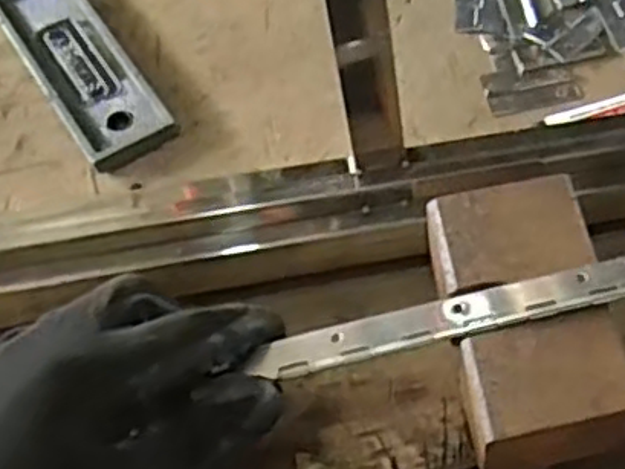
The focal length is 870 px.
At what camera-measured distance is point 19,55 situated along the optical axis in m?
0.51

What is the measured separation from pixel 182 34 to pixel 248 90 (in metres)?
0.06

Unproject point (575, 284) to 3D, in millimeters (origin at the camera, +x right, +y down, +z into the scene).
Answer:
(104, 20, 330)

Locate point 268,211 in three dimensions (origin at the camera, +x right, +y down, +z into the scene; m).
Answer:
(-0.018, -0.011, 0.410)

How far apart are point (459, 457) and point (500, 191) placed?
118mm

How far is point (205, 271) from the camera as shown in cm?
41.2

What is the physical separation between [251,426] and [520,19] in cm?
28.8

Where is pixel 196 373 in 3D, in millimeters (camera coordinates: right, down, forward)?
(-41, 52, 342)

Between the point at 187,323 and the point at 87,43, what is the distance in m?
0.23

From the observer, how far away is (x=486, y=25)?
495mm

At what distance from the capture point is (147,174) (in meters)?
0.47

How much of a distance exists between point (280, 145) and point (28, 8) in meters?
0.18

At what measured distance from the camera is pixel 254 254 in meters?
0.41

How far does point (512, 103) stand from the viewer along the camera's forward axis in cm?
46.4

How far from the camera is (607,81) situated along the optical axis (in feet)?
1.51

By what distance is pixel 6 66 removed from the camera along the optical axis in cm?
52.0

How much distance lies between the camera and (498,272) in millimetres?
345
